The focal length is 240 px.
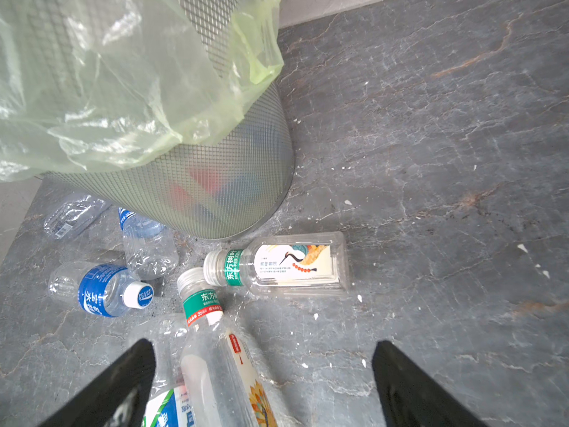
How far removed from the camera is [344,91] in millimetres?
366

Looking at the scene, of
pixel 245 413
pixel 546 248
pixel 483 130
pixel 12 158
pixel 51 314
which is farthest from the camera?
pixel 51 314

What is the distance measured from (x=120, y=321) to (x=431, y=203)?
17.38 inches

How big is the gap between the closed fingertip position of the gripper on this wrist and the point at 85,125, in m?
0.13

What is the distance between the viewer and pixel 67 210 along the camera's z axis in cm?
38.6

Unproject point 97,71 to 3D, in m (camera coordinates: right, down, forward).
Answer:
(-0.082, -0.058, 0.098)

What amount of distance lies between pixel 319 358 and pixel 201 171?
0.698 ft

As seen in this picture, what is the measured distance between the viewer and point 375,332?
9.80 inches

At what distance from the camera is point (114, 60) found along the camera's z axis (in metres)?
0.10

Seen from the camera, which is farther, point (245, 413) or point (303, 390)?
point (303, 390)

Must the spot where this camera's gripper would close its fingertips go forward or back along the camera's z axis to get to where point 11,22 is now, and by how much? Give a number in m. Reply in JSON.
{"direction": "back", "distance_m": 0.019}

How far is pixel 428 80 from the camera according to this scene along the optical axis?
0.33 meters

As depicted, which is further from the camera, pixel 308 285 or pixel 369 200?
pixel 369 200

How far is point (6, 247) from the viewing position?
496 millimetres

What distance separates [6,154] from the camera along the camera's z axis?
0.11 meters

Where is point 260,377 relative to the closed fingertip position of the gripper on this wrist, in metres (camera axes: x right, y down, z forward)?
(-0.018, 0.118, 0.167)

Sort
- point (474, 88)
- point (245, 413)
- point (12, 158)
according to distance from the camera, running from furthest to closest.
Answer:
point (474, 88) > point (245, 413) > point (12, 158)

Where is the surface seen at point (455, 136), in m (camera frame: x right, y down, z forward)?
(0.198, -0.084, 0.297)

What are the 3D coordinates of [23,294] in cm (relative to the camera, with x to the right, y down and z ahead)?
(-50.7, 14.6, 41.9)

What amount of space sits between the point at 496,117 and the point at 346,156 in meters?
0.16

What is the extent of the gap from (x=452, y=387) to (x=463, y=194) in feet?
0.57

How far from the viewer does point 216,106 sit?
0.14m

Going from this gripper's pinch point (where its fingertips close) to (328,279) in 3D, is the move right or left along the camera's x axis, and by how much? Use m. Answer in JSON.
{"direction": "right", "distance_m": 0.048}

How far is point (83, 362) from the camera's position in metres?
0.33

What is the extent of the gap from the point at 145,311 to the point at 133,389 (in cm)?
30.9

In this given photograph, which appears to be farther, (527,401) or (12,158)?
(527,401)

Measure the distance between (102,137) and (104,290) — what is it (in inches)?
10.04
